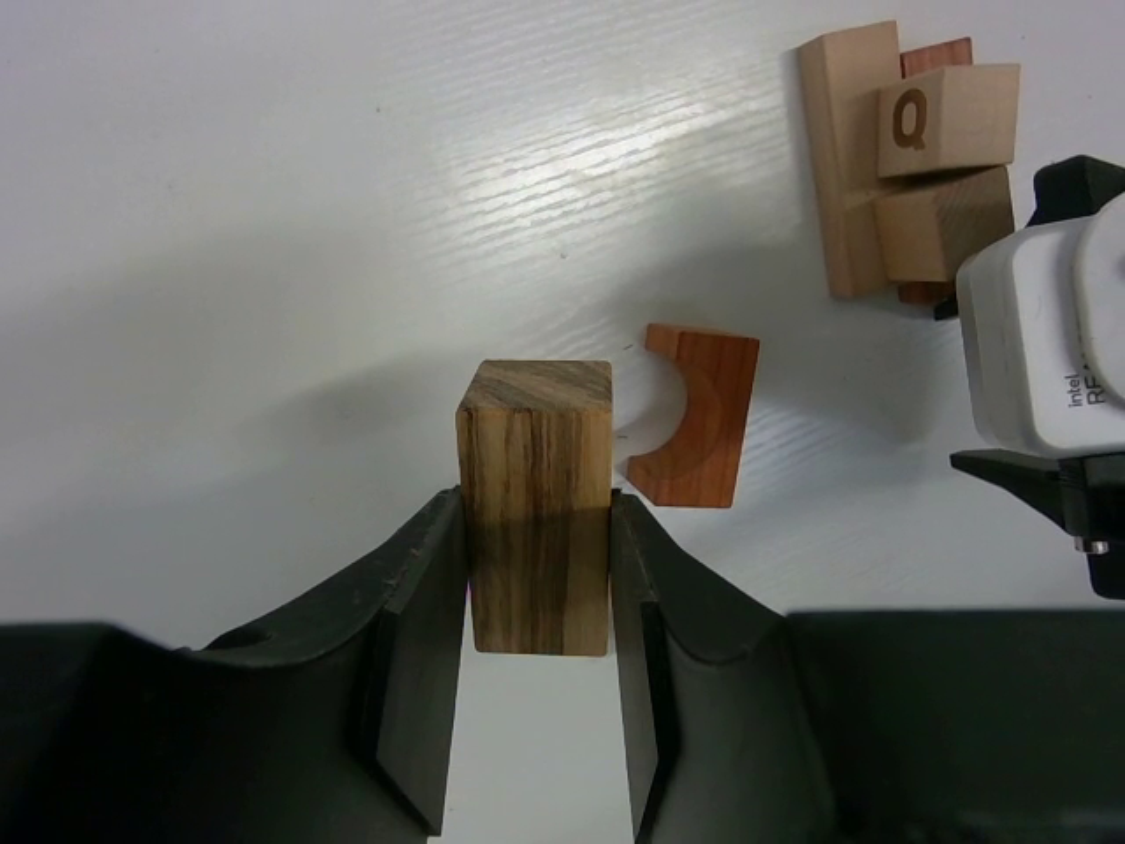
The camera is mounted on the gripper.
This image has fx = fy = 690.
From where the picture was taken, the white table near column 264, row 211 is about 20.8 cm away.
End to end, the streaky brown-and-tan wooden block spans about 6.3 cm.
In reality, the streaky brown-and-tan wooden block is 2.9 cm wide.
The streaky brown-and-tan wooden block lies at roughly 13.2 cm from the camera.
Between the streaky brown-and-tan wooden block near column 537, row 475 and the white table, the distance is 13.7 cm.
